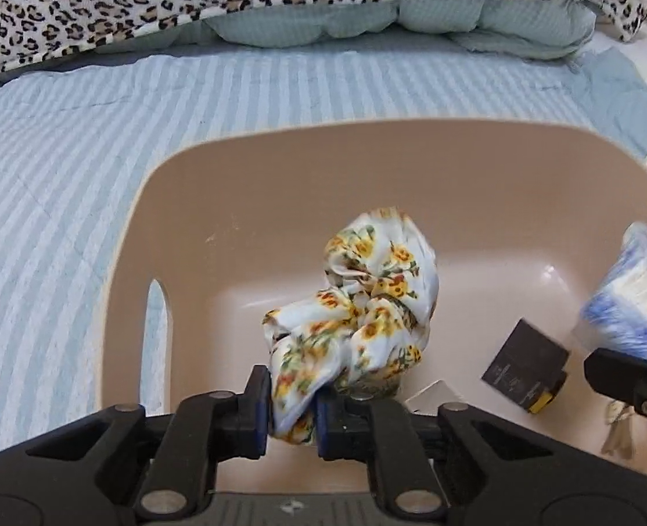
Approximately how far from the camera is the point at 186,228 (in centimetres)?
21.7

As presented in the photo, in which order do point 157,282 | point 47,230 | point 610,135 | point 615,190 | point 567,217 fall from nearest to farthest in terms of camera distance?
point 157,282 → point 615,190 → point 567,217 → point 47,230 → point 610,135

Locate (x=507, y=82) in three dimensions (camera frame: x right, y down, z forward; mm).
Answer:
(264, -253, 538)

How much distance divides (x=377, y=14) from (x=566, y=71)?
0.340m

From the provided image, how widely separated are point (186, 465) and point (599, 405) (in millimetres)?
265

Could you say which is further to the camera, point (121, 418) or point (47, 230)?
point (47, 230)

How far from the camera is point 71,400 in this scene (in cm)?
21.4

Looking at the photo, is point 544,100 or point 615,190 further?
point 544,100

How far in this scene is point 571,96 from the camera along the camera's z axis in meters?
0.544

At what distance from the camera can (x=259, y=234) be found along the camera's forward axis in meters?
0.252

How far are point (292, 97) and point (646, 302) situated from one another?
1.432 feet

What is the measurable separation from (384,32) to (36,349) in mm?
697

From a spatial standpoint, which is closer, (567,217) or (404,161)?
(404,161)

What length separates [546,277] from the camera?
29.8cm

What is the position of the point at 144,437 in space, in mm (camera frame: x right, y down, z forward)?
(-39, 39, 85)

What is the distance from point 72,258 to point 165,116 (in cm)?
22.1

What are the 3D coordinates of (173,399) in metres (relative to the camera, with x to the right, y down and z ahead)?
(-0.066, 0.061, 0.178)

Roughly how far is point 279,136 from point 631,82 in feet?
2.129

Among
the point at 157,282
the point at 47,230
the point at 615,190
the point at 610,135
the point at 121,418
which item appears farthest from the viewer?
the point at 610,135

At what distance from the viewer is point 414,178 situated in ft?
0.814

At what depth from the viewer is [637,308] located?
0.139 m

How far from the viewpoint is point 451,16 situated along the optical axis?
59.8 centimetres

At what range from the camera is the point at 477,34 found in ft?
2.117
